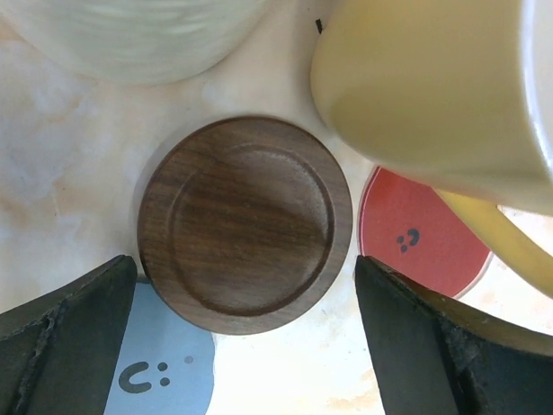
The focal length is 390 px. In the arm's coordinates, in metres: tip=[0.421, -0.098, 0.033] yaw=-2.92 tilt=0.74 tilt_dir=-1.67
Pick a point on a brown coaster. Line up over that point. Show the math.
Brown coaster: pixel (245, 212)
Spot straight below the gripper: (236, 259)
Offset right in the picture: about 0.003 m
Offset up in the picture: about 0.020 m
Picture right, in the arm's axes = (cos(yaw), sin(yaw)) = (cos(-2.92), sin(-2.92)) = (-0.976, -0.220)
Picture up, in the arm's axes = (-sin(yaw), cos(yaw)) = (0.220, -0.976)
Move = offset right * picture right + offset up * picture up = 0.003 * (-0.976, -0.220) + 0.020 * (0.220, -0.976) = (0.001, -0.020) m
Goal = tip + move = (0.421, -0.098) + (0.001, -0.020) = (0.422, -0.118) m
Distance to move = sqrt(0.001^2 + (-0.020)^2) = 0.02002 m
Lined up before moving (within 0.02 m)? 0.02002 >= 0.02, so no
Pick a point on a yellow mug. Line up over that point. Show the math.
Yellow mug: pixel (465, 87)
Spot straight below the gripper: (236, 259)
Offset right in the picture: about 0.020 m
Offset up in the picture: about 0.056 m
Picture right, in the arm's axes = (cos(yaw), sin(yaw)) = (cos(-2.92), sin(-2.92)) = (-0.976, -0.220)
Picture up, in the arm's axes = (-sin(yaw), cos(yaw)) = (0.220, -0.976)
Move = offset right * picture right + offset up * picture up = 0.020 * (-0.976, -0.220) + 0.056 * (0.220, -0.976) = (-0.007, -0.059) m
Goal = tip + move = (0.421, -0.098) + (-0.007, -0.059) = (0.414, -0.157) m
Distance to move = sqrt((-0.007)^2 + (-0.059)^2) = 0.059 m
Lined up before moving (within 0.02 m)? 0.059 >= 0.02, so no
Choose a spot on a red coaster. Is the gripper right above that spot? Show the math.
Red coaster: pixel (414, 236)
Spot straight below the gripper: (236, 259)
Offset right in the picture: about 0.090 m
Offset up in the picture: about 0.003 m
Picture right, in the arm's axes = (cos(yaw), sin(yaw)) = (cos(-2.92), sin(-2.92)) = (-0.976, -0.220)
Picture up, in the arm's axes = (-sin(yaw), cos(yaw)) = (0.220, -0.976)
Move = offset right * picture right + offset up * picture up = 0.090 * (-0.976, -0.220) + 0.003 * (0.220, -0.976) = (-0.087, -0.023) m
Goal = tip + move = (0.421, -0.098) + (-0.087, -0.023) = (0.334, -0.121) m
Distance to move = sqrt((-0.087)^2 + (-0.023)^2) = 0.090 m
Lined up (within 0.02 m)? 0.090 >= 0.02, so no
